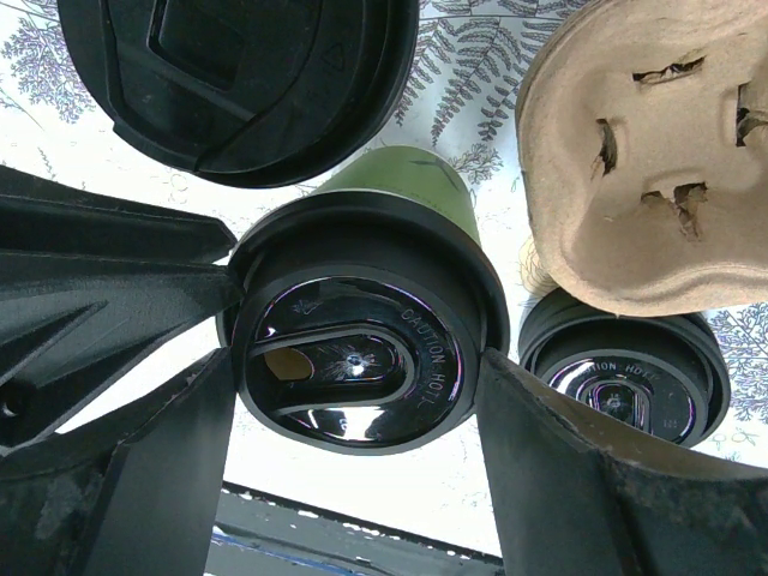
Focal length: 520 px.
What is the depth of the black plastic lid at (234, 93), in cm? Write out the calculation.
Actual span ~ 7.2 cm
Edges: (91, 93), (400, 93)
Span in pixels = 400 - 91 = 309 px
Distance = focal length * actual span / span in pixels = 520 * 7.2 / 309 = 12.1 cm
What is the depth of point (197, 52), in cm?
11.6
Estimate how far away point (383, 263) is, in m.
0.129
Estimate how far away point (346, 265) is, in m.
0.129
